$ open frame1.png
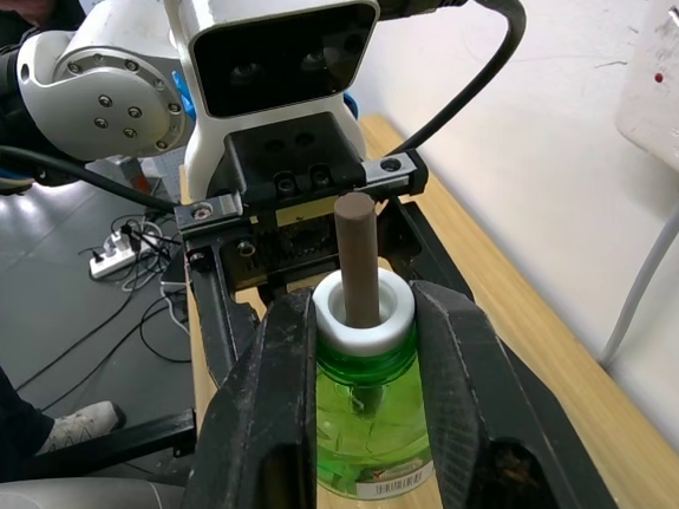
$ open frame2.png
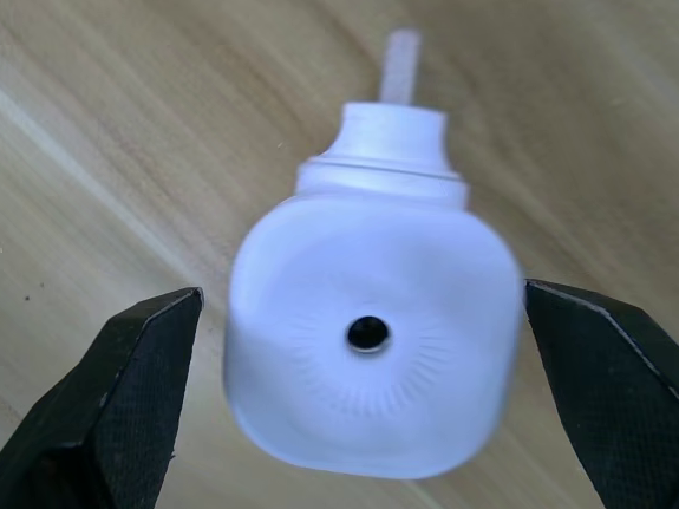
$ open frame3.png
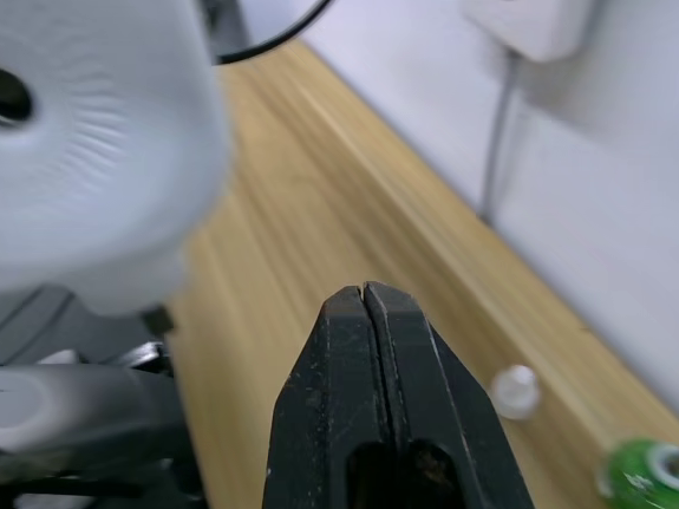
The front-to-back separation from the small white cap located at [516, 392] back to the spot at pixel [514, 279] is 7.0 cm.
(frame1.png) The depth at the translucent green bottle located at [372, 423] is 10.3 cm.
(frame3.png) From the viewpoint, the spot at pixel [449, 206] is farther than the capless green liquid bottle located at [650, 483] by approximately 19.3 cm.
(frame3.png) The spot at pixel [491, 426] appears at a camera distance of 6.4 cm.
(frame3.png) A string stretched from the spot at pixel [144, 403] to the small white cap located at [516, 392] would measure 34.7 cm.
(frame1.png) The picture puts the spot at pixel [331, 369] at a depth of 9.4 cm.
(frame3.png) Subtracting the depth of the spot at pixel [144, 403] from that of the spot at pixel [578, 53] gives -15.7 cm.
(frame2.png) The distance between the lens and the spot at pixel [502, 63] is 11.7 cm.
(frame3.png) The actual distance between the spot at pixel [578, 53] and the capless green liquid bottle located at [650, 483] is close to 25.8 cm.
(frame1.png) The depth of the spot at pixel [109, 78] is 19.0 cm.
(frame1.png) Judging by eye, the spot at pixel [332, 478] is 11.4 cm from the camera.
